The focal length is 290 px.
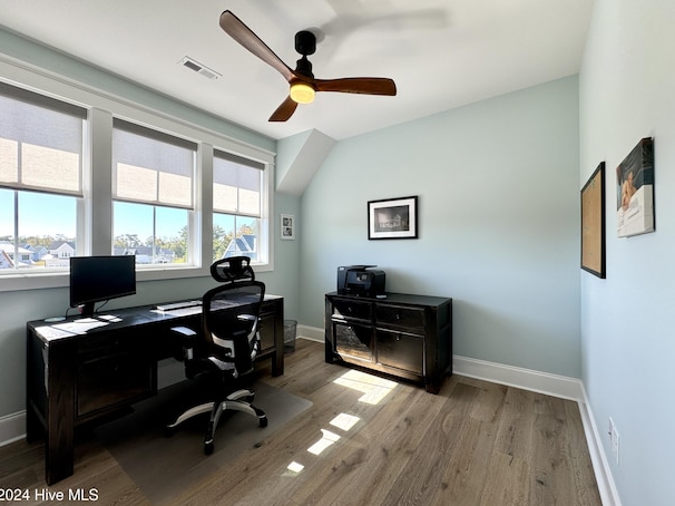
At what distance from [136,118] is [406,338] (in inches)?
128

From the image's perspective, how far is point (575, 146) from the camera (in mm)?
2454

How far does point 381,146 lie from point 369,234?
1102 millimetres

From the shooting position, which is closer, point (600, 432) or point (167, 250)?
point (600, 432)

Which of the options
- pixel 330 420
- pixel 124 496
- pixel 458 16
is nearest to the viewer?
pixel 124 496

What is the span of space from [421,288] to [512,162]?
1.55 meters

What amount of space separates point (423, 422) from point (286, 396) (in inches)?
46.9

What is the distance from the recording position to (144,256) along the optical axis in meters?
2.81

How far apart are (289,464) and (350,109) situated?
3191mm

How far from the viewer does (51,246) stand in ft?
7.49

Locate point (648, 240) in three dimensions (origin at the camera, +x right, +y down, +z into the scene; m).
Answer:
(1.12, -0.05, 1.01)

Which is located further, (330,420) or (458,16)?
(330,420)

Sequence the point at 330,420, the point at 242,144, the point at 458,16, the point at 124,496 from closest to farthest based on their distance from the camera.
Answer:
the point at 124,496, the point at 458,16, the point at 330,420, the point at 242,144

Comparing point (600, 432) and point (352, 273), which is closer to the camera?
point (600, 432)

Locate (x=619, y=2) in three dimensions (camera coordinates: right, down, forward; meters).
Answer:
(1.28, -1.13, 1.27)

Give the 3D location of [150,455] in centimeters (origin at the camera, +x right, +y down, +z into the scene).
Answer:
(-121, 132, 188)

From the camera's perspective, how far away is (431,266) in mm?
3183

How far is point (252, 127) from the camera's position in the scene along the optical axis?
142 inches

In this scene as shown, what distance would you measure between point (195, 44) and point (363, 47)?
1258 mm

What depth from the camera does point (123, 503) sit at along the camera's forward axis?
1.53 metres

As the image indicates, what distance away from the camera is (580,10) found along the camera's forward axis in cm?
181

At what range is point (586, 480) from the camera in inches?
63.6

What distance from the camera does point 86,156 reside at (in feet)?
7.94
